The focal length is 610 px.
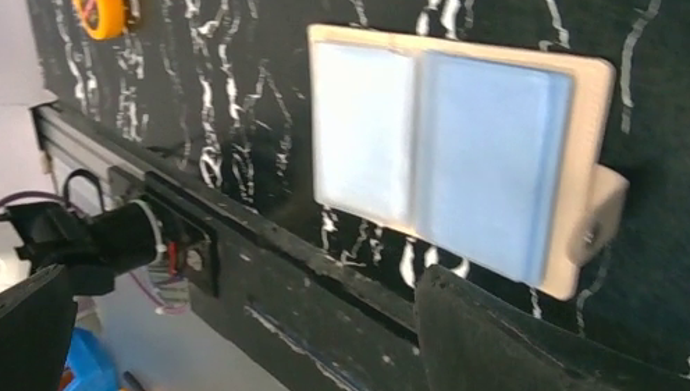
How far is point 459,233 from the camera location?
300 millimetres

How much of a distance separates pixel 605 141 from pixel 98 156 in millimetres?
551

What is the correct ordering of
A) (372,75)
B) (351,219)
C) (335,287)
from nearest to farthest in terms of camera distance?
1. (372,75)
2. (351,219)
3. (335,287)

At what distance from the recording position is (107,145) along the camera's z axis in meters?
0.617

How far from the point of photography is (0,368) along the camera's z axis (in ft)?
0.316

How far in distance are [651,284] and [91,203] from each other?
0.622 m

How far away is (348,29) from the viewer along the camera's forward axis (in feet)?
1.039

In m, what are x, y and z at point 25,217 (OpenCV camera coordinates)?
(-0.267, 0.019, 0.470)

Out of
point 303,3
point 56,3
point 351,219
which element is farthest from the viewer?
point 56,3

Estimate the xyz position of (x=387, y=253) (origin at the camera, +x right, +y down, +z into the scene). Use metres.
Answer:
(0.023, 0.034, 0.357)

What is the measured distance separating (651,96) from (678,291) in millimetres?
75

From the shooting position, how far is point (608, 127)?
246 mm

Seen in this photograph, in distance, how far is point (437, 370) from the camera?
0.135 metres

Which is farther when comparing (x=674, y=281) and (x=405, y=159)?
(x=405, y=159)

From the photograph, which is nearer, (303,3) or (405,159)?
(405,159)

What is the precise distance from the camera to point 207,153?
46.7 centimetres

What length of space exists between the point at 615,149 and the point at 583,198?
0.074ft

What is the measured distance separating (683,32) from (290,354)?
1.134ft

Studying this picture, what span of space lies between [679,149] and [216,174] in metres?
0.322

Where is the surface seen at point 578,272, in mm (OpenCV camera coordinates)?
(97, 33, 274)

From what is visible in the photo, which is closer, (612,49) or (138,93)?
(612,49)

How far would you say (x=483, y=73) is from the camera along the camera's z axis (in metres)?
0.266

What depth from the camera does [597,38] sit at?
0.780ft
